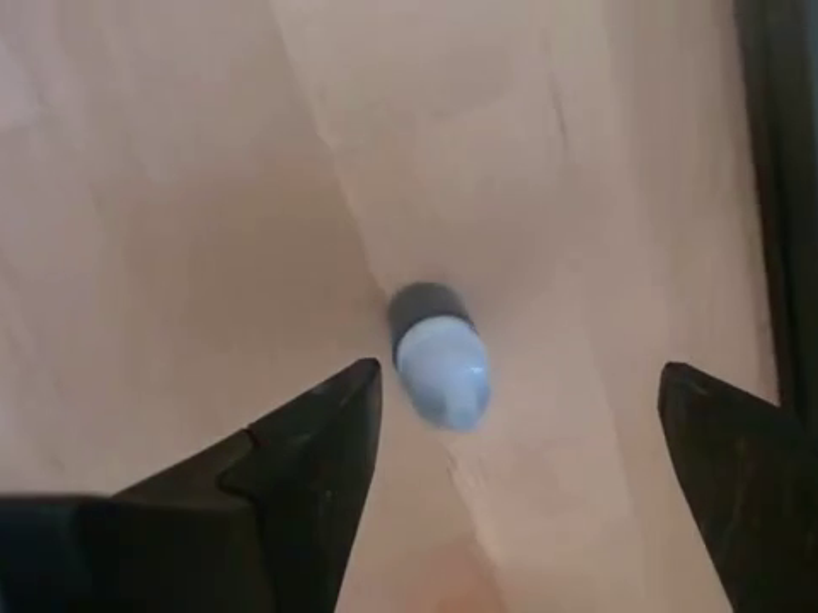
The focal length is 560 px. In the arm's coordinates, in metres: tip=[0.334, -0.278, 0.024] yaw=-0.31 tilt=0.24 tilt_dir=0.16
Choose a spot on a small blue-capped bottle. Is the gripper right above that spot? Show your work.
Small blue-capped bottle: pixel (438, 368)
Spot straight below the gripper: (493, 354)
Error right in the image: about -0.015 m
Error up in the image: about 0.002 m
Image right, in the arm's axes = (cos(yaw), sin(yaw)) = (cos(-0.31), sin(-0.31)) = (0.952, -0.305)
Image up, in the arm's axes = (-sin(yaw), cos(yaw)) = (0.305, 0.952)
Move = error right * image right + error up * image up = -0.015 * (0.952, -0.305) + 0.002 * (0.305, 0.952) = (-0.014, 0.006) m
New position = tip + move = (0.334, -0.278) + (-0.014, 0.006) = (0.320, -0.272) m
Length of the move = sqrt((-0.014)^2 + 0.006^2) = 0.015 m
Lined up (within 0.02 m)? 0.015 < 0.02, so yes
